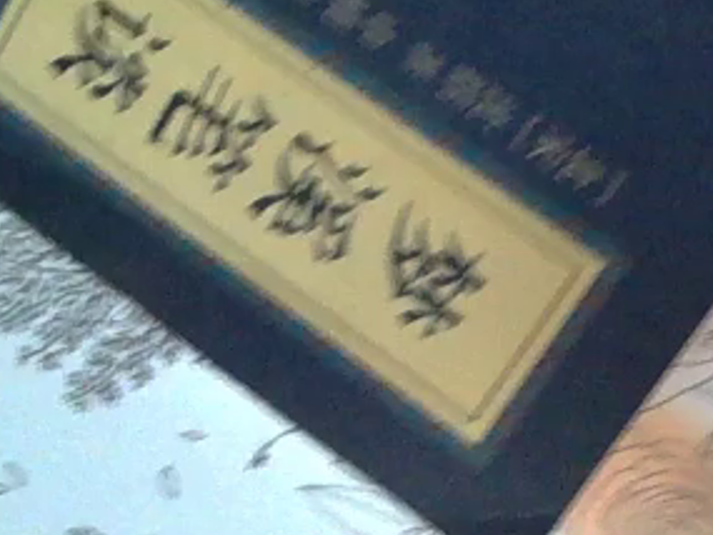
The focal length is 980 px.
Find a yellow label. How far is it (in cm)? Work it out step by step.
Location: (308, 191)
Edges: (216, 258), (339, 78)
Size in pixels = √((339 - 216)² + (258 - 78)²) = 218 px
Physical size ≈ 3.1 cm
Distance = focal length · physical size / size in pixels = 980 · 3.1 / 218 = 13.9 cm
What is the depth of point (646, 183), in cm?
12.6
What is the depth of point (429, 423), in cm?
13.3
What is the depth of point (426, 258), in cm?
13.2
